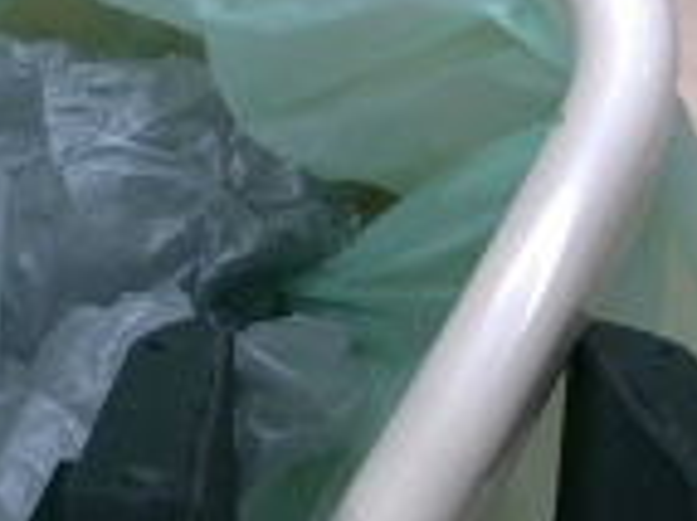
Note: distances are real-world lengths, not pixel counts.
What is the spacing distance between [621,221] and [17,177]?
0.253 ft

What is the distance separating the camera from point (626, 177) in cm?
8.9

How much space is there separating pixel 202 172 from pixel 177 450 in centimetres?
7.1

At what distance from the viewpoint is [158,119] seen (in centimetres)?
14.1

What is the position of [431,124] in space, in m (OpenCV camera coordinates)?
(0.010, -0.016, 0.126)

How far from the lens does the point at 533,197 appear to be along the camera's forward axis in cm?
8.8

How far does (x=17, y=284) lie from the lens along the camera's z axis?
129 millimetres

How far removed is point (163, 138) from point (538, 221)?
6.8cm

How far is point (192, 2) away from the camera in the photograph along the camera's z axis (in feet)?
0.423

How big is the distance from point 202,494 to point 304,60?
0.219 feet

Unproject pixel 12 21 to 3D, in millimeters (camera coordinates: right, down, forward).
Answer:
(-49, -35, 156)

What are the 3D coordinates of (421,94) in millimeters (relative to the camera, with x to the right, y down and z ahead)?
(8, -19, 123)

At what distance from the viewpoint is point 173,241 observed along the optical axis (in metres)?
0.133

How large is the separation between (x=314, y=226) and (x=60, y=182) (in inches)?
1.41

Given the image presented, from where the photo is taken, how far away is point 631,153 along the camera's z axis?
8.9 cm

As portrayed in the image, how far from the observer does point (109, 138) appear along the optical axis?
0.137 m

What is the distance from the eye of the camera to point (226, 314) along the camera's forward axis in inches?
5.63
